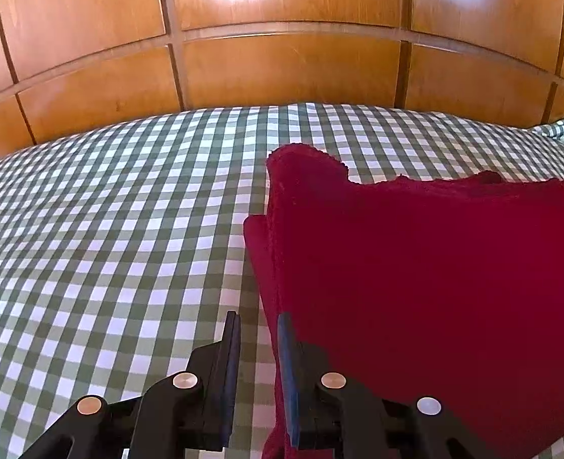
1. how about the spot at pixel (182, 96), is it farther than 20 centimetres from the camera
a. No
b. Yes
b. Yes
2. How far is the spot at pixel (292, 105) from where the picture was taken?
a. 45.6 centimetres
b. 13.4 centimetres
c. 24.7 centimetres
a. 45.6 centimetres
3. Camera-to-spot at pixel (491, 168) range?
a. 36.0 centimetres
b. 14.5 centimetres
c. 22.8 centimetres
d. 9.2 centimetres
a. 36.0 centimetres
